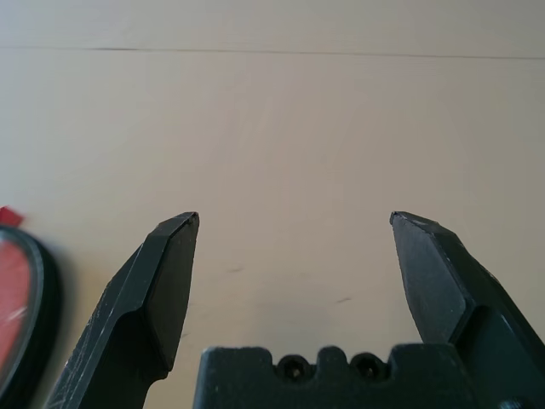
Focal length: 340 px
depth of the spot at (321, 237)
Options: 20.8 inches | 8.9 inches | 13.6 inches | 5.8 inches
8.9 inches
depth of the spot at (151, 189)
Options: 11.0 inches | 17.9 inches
11.0 inches
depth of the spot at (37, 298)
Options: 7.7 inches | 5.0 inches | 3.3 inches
7.7 inches
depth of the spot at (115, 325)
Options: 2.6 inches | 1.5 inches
2.6 inches
